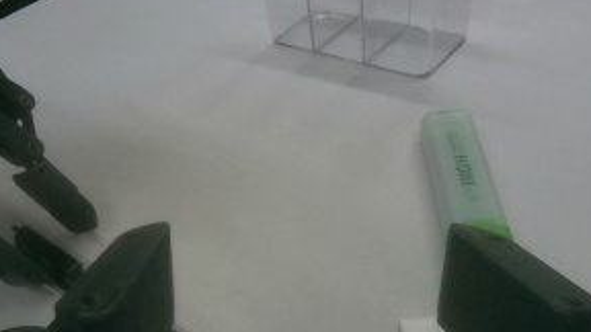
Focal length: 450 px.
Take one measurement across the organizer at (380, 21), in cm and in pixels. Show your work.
Real span ≈ 13.3 cm
Edge pixels: (269, 25), (466, 25)
Span in pixels = 466 − 269 = 197 px
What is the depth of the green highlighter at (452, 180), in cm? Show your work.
Real span ≈ 2.4 cm
Edge pixels: (433, 187), (487, 168)
Span in pixels = √((487 − 433)² + (187 − 168)²) = 57 px
Distance = focal length × real span ÷ span in pixels = 450 × 2.4 ÷ 57 = 18.9 cm
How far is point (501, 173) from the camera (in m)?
0.21
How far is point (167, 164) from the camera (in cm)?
26.2
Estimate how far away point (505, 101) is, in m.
0.24
